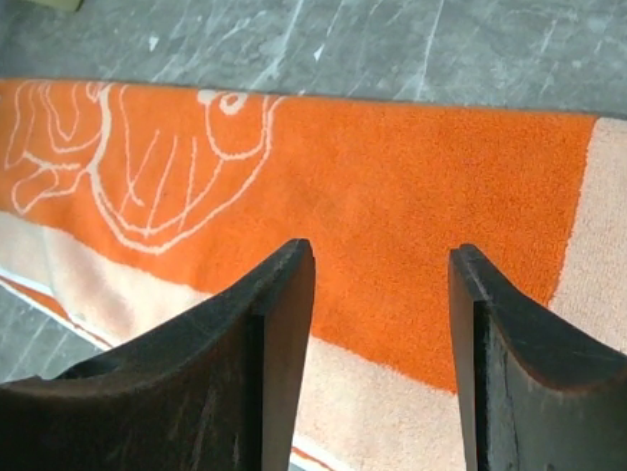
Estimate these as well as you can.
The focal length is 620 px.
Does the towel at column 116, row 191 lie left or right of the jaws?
left
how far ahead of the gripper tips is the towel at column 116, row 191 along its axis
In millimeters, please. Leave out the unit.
188
